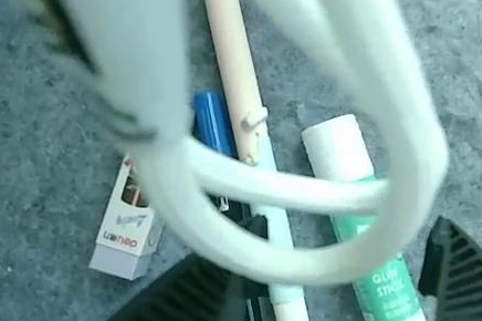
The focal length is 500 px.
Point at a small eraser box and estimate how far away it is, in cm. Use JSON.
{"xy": [124, 226], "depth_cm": 16.3}
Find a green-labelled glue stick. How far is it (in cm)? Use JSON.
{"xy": [379, 281], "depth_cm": 16.2}
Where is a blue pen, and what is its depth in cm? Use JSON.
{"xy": [215, 131], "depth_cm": 17.5}
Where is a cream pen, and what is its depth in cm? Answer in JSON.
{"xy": [229, 50], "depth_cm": 17.5}
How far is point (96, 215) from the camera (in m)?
0.18
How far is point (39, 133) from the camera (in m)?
0.18
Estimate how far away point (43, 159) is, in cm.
18.0
